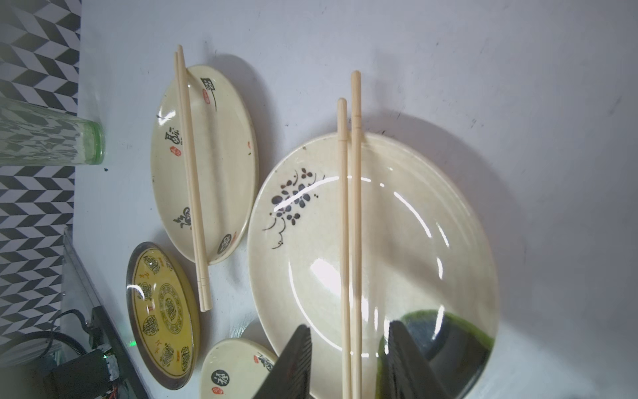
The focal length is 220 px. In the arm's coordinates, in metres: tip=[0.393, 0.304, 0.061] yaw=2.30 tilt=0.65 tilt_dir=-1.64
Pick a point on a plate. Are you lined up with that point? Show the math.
Plate: at (431, 241)
Going straight down, the gripper lands at: (371, 300)
Gap right in the picture ≈ 0.033 m
Gap up in the picture ≈ 0.036 m
Picture right, in the arm's axes = (cos(yaw), sin(yaw)) = (cos(2.30), sin(2.30)) = (-0.666, 0.746)
Picture up, in the arm's axes = (-sin(yaw), cos(yaw)) = (-0.746, -0.666)
Move = gap right · picture right + gap up · picture up = 0.033 · (-0.666, 0.746) + 0.036 · (-0.746, -0.666) = (-0.049, 0.001) m
Target = tip + move = (0.393, 0.304) + (-0.049, 0.001) = (0.344, 0.305) m
Distance to move = √((-0.049)² + 0.001²) = 0.049 m
Lined up (within 0.02 m)? 0.049 ≥ 0.02, so no
